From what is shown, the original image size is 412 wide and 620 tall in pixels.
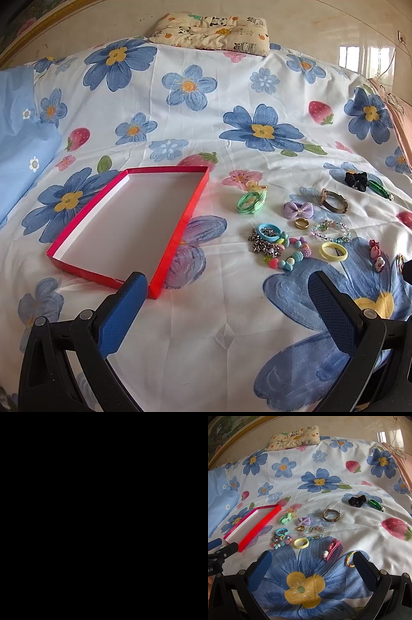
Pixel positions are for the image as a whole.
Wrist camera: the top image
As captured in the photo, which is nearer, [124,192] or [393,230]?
[393,230]

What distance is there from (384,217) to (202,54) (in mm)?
700

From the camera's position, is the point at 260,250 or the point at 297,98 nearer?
the point at 260,250

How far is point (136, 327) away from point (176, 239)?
4.95 inches

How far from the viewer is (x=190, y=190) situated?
0.379m

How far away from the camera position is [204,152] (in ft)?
1.675

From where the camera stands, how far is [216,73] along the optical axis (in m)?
0.559

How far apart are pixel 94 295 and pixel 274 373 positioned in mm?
203

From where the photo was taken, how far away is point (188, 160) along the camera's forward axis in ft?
1.624

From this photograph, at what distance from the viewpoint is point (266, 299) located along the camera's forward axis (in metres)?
0.169

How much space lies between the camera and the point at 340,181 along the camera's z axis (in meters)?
0.367

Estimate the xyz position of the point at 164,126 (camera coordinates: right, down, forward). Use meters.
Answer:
(-0.141, -0.260, 0.599)

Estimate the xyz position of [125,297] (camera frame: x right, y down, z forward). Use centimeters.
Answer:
(-4.0, 4.3, 8.1)

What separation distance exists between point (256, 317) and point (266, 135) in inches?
22.66

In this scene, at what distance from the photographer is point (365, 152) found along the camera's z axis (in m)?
0.563

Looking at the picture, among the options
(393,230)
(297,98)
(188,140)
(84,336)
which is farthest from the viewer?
(297,98)

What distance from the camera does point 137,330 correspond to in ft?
0.488
